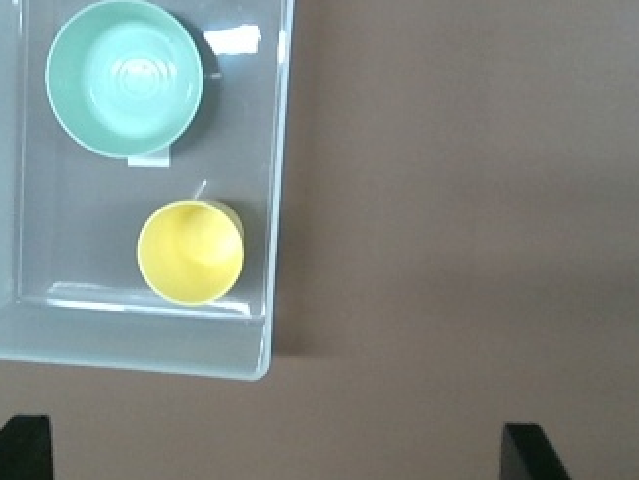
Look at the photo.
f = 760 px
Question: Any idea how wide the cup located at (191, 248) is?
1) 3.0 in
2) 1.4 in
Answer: 1) 3.0 in

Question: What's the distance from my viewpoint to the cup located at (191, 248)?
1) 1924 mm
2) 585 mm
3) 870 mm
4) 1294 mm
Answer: 2) 585 mm

